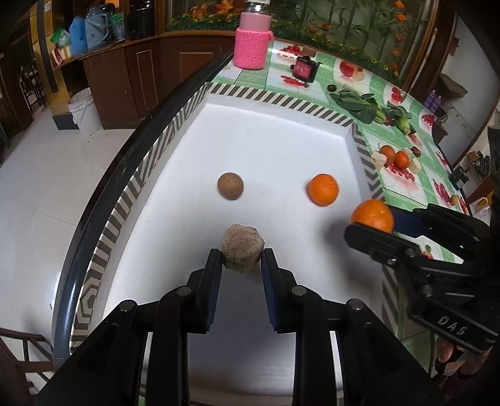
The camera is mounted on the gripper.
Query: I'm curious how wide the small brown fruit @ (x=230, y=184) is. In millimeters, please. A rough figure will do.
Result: About 24 mm across.
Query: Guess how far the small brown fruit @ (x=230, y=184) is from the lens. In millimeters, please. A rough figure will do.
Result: That's 159 mm.
